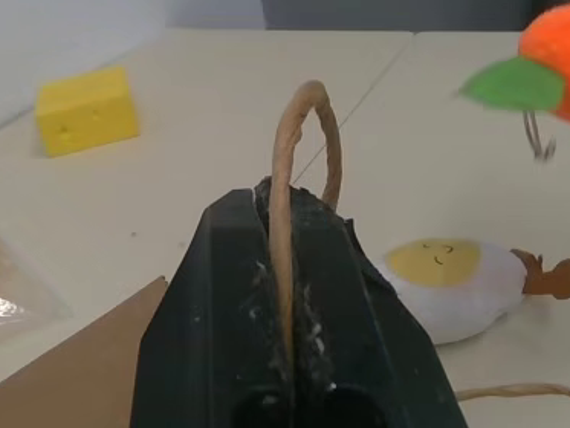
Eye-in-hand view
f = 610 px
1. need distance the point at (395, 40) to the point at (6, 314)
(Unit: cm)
54.1 cm
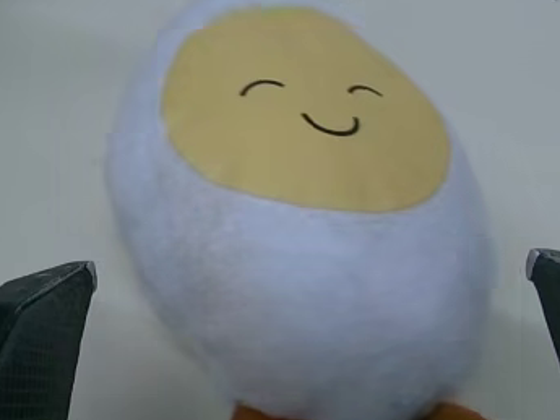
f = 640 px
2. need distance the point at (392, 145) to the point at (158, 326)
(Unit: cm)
5.3 cm
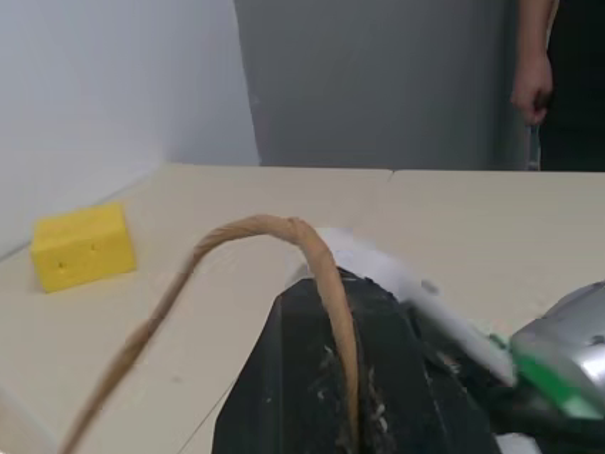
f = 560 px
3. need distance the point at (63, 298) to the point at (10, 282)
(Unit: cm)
9.6 cm
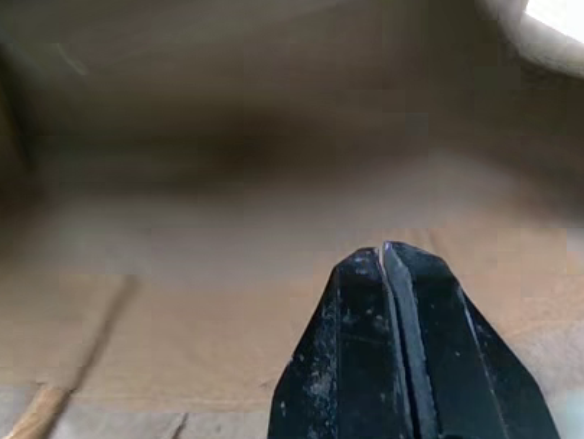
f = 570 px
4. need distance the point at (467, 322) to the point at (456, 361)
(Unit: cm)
0.7 cm
